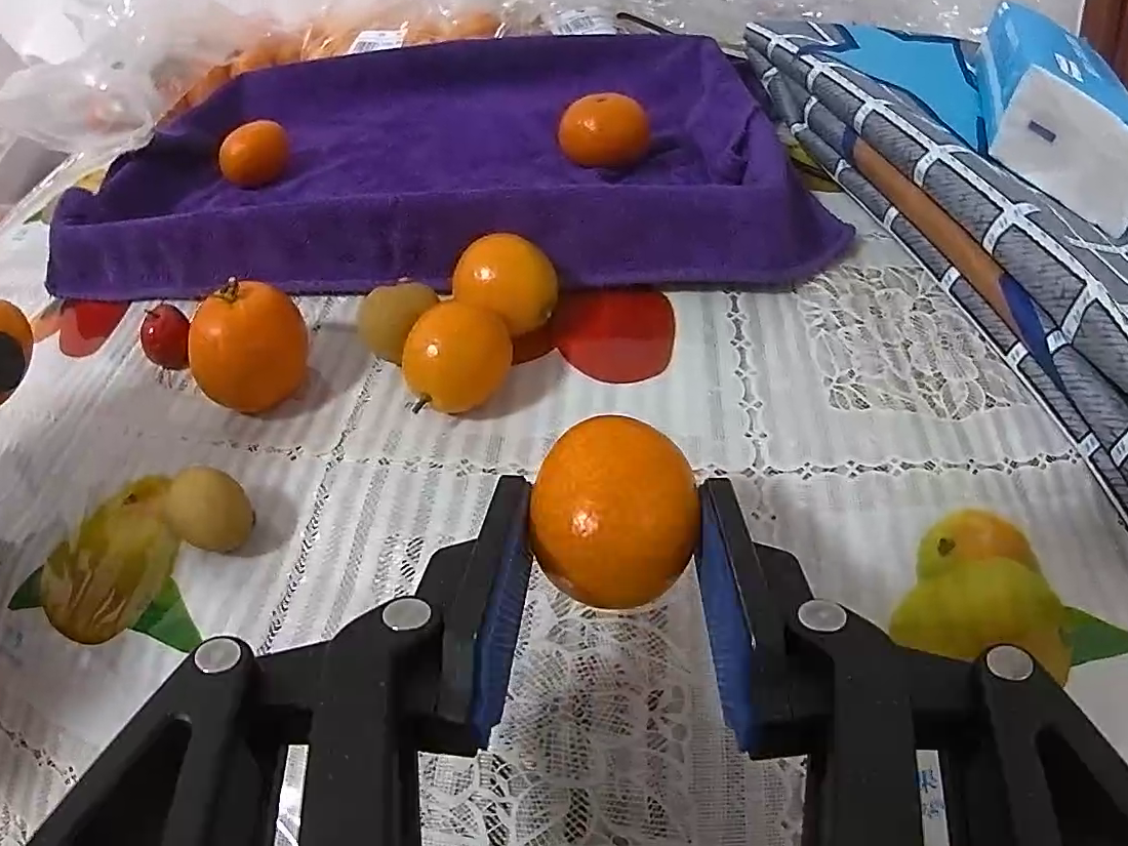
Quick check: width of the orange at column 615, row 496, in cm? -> Roughly 3.2 cm.
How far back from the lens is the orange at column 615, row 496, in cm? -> 10.7 cm.
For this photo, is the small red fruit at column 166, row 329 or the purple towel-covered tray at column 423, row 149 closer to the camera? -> The small red fruit.
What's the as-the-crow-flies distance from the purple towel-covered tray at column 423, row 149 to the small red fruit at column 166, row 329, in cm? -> Looks like 16.8 cm.
